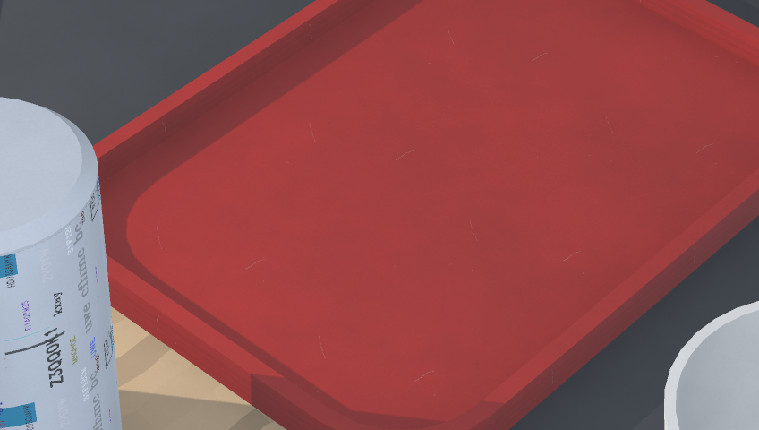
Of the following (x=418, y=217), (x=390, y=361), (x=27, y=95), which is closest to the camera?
(x=390, y=361)

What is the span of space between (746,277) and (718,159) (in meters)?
0.055

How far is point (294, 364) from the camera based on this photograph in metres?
0.751

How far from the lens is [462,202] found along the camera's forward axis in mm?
809

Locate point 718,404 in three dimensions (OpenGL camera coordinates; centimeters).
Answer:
(9.3, -5.2, -63.4)

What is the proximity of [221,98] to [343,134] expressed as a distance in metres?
0.048

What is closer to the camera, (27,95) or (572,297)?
(572,297)

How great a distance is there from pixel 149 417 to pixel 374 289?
0.090m

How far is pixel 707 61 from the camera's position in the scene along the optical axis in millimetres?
868

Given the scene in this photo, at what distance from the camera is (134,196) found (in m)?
0.809

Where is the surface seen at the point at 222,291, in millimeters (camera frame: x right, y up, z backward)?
(-52, -26, -775)

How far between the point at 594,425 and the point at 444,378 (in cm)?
5.0

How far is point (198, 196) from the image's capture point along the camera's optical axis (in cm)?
80.9

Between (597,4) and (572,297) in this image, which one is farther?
(597,4)

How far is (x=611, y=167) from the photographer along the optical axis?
82.3 centimetres

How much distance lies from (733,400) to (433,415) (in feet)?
0.416

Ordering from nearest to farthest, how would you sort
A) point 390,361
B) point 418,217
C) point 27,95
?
point 390,361 → point 418,217 → point 27,95

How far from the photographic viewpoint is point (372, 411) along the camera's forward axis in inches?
28.98

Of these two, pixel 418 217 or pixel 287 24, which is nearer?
pixel 418 217

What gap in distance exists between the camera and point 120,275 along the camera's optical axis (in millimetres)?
763

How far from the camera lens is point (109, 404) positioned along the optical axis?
2.276ft

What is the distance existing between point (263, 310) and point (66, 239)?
0.146 meters

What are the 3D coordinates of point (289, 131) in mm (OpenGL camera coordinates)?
(-32, 30, -835)
